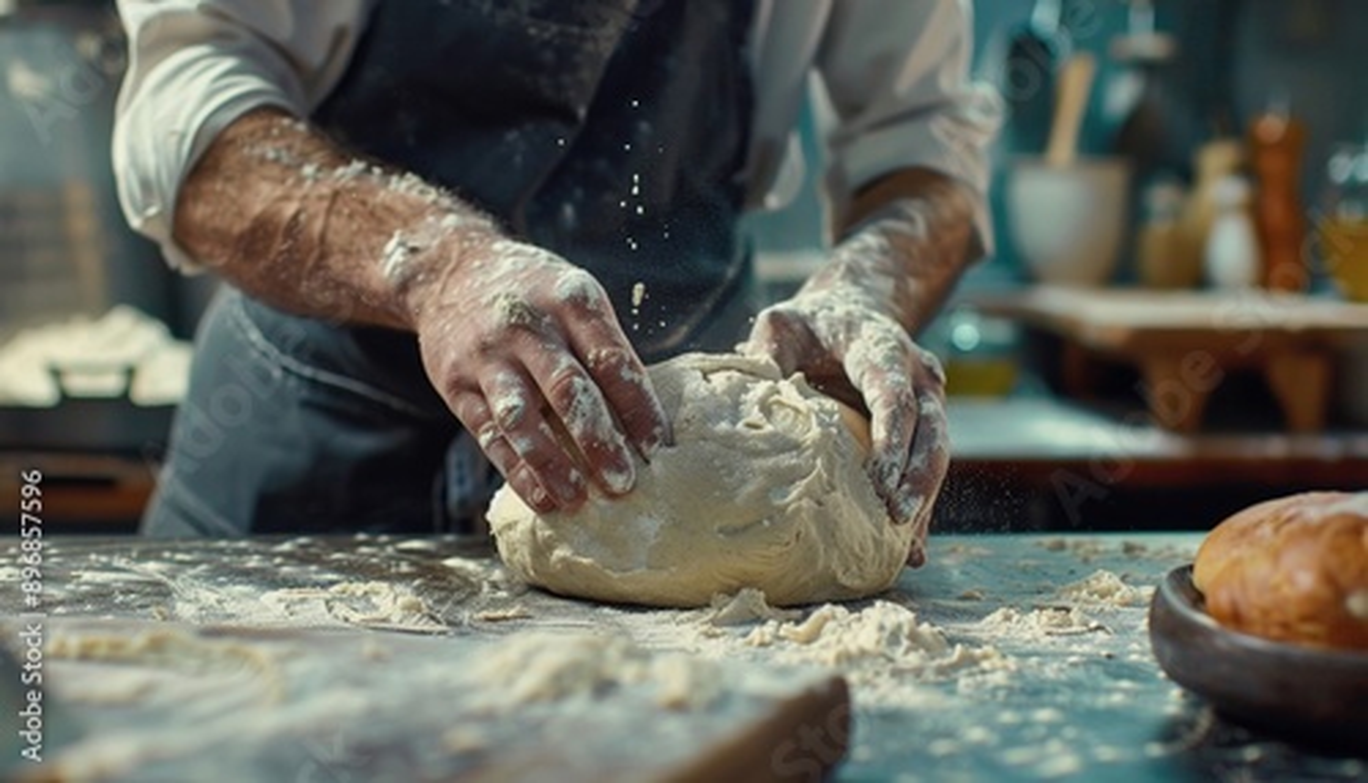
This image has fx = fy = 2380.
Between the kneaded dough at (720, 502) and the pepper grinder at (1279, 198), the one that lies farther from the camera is the pepper grinder.
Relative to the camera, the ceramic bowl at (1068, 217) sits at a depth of 2.7 meters.
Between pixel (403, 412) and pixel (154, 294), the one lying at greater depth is pixel (154, 294).
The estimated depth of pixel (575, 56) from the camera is 1.5 meters.
